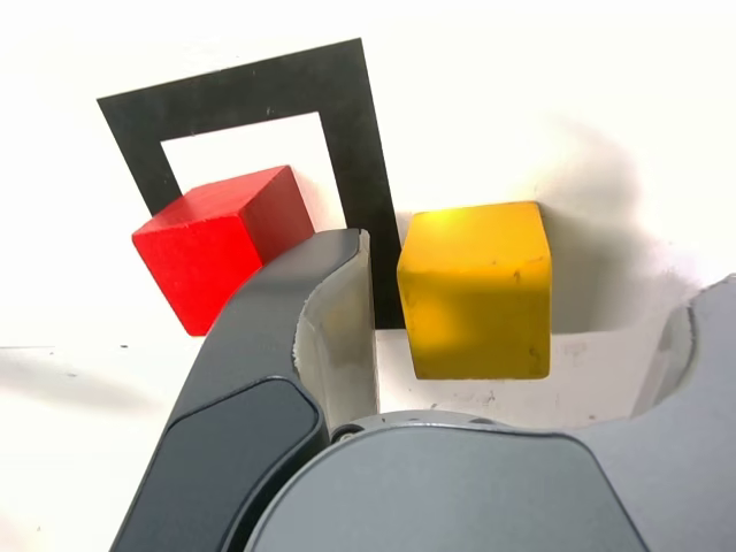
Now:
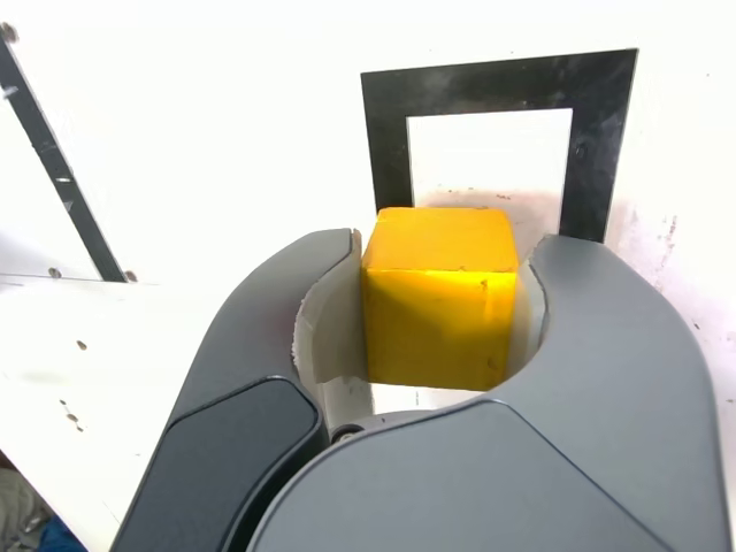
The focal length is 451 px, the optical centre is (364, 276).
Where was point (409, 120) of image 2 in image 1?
[164, 144]
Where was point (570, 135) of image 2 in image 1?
[326, 139]
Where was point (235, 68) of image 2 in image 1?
out of view
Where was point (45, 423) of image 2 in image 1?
out of view
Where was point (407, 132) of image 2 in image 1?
[166, 158]
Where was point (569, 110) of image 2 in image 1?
[316, 114]
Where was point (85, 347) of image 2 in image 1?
out of view
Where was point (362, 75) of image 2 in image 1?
[99, 101]
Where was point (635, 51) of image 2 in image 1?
[359, 41]
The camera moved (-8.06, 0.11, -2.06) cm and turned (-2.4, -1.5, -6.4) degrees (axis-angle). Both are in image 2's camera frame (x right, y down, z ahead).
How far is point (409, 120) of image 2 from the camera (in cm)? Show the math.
Match in image 1: (164, 144)
Lens distortion: small
With the camera's turn undone = (164, 144) rotated by (2.4, 1.5, 6.4) degrees = (192, 104)
Shift in x = 192 − 409 = -217 px
Pixels from centre = 192 − 364 = -172 px
Depth = (focal length × move right − pixels from centre × move ahead) ÷ shift = (451 × (-8.06) − (-172) × (-2.06)) ÷ (-217) = (-3635.06 − 354.32) ÷ (-217) = -3989.38 ÷ (-217) = 18.4 cm
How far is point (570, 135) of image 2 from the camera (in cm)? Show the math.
Match in image 1: (326, 139)
Lens distortion: small
With the camera's turn undone = (326, 139) rotated by (2.4, 1.5, 6.4) degrees = (354, 116)
Shift in x = 354 − 570 = -216 px
Pixels from centre = 354 − 364 = -10 px
Depth = (focal length × move right − pixels from centre × move ahead) ÷ shift = (451 × (-8.06) − (-10) × (-2.06)) ÷ (-216) = (-3635.06 − 20.6) ÷ (-216) = -3655.66 ÷ (-216) = 16.9 cm
